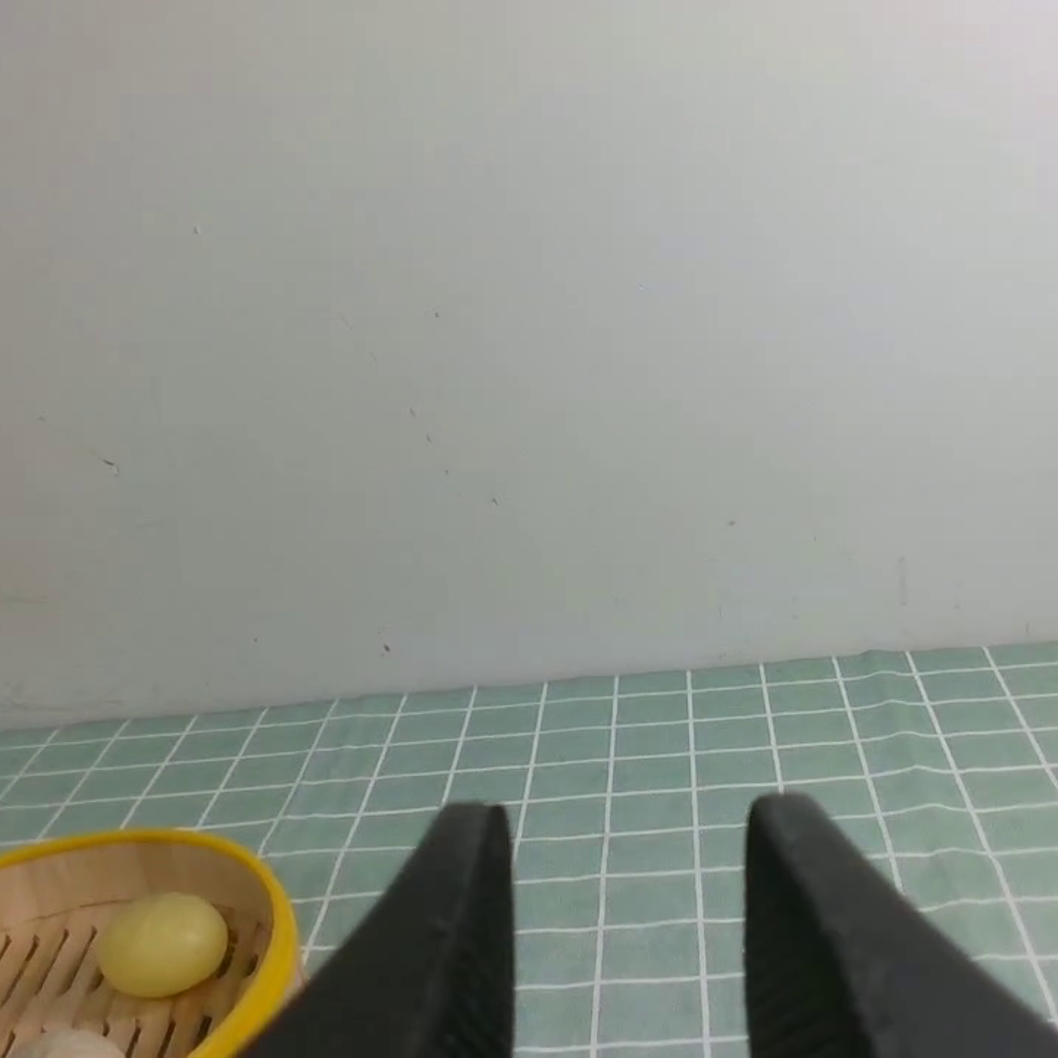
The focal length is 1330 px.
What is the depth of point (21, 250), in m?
0.78
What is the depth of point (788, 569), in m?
0.84
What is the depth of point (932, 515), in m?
0.82
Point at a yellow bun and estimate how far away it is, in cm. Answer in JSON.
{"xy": [166, 935], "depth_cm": 57.2}
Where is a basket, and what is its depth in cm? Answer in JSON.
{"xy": [3, 920], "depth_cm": 63.6}
